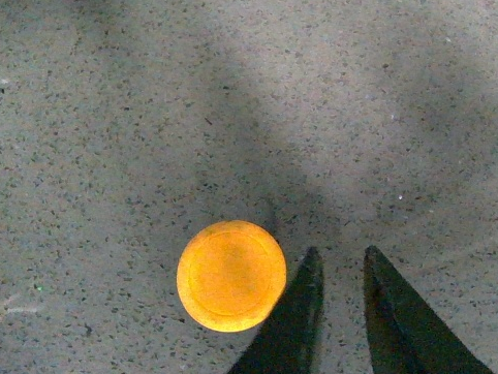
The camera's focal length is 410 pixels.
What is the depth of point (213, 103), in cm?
22.9
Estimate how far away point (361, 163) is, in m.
0.222
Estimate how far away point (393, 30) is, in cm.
25.3
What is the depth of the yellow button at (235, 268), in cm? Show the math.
Physical size ≈ 3.8 cm
Edges: (201, 322), (261, 228)
Size in the image = √((261 - 201)² + (322 - 228)²) = 112 px
Distance from the camera = focal length × physical size / size in the image = 410 × 3.8 / 112 = 13.9 cm
